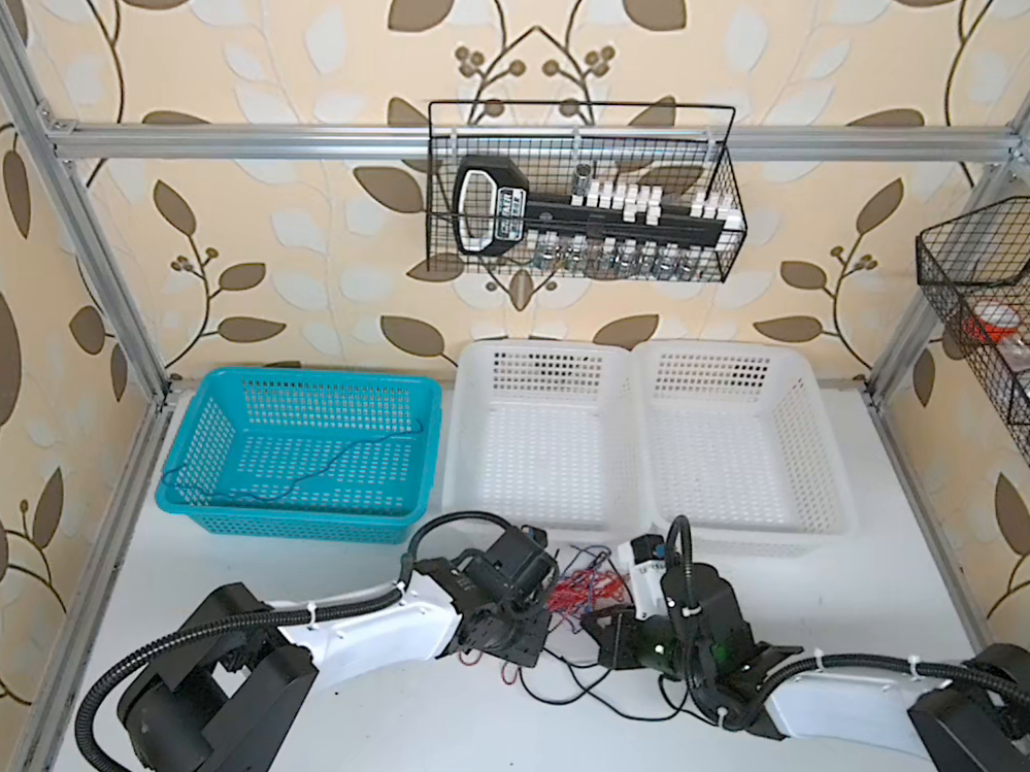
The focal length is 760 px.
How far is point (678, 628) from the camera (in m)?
0.724
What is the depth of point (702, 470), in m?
1.115
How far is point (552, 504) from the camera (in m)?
1.076
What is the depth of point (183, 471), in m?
1.013
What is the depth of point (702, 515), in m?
1.053
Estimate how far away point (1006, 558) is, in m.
0.976
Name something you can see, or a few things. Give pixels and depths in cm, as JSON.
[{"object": "red capped container", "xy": [988, 323], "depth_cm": 81.6}]
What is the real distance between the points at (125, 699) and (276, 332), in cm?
77.8
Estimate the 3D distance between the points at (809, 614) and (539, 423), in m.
0.463
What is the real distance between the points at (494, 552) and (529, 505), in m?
0.360
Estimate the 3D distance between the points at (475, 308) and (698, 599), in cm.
60.6
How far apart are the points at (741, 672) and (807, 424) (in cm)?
49.3
